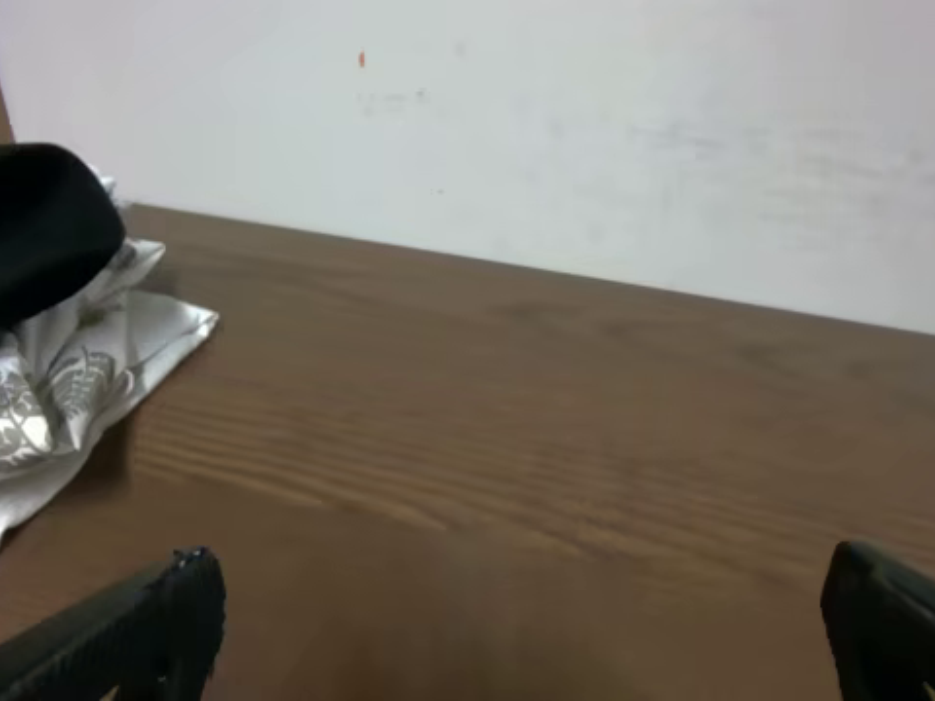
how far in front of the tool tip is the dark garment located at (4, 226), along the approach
about 8.1 inches
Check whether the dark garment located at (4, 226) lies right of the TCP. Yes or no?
no
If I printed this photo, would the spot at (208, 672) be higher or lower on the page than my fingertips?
lower
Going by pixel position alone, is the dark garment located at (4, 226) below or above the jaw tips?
above
